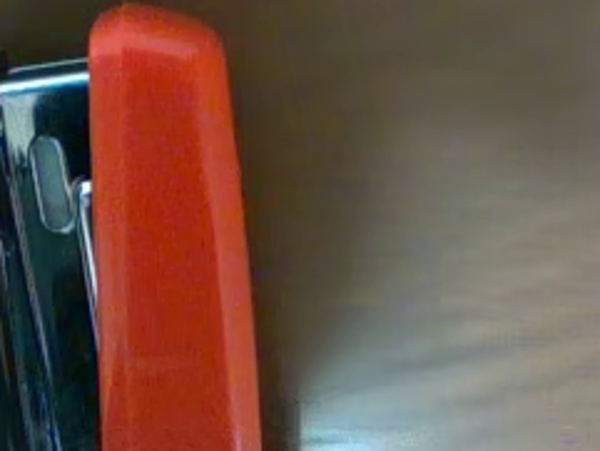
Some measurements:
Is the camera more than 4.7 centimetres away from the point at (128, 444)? yes
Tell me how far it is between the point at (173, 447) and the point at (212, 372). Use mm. It comes to 7 millimetres.
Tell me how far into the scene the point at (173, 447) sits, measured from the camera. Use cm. Roughly 6.7 centimetres from the viewpoint.
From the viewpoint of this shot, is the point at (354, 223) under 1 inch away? no
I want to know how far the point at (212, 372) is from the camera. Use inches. Its depth is about 2.7 inches.
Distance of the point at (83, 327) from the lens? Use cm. Maybe 7.1 centimetres.
